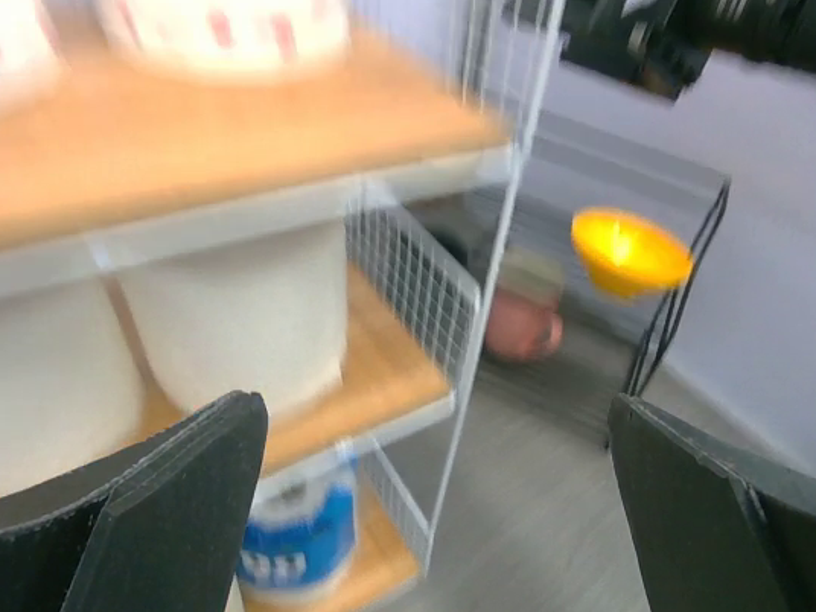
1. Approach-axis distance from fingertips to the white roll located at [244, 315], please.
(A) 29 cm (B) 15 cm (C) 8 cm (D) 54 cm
C
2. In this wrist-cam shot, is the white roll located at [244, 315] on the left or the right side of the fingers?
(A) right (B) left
B
